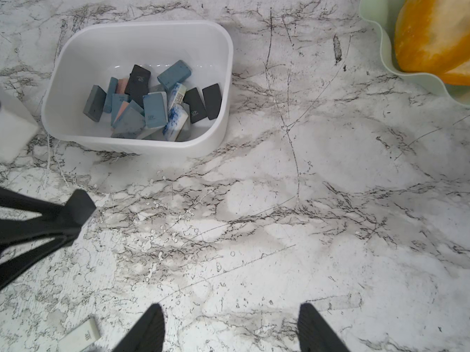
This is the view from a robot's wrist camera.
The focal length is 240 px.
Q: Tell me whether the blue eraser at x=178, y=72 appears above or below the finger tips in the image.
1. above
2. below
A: 1.
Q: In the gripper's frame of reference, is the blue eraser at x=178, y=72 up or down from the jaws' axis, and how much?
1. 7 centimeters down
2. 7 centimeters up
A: 2.
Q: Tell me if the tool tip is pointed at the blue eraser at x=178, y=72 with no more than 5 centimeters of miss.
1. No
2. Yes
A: 1.
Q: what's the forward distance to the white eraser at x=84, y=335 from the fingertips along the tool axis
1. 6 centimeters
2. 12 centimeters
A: 2.
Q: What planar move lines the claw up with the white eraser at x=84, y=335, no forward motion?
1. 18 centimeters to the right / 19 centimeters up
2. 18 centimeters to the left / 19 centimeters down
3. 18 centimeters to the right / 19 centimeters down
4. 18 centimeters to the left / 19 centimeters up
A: 2.
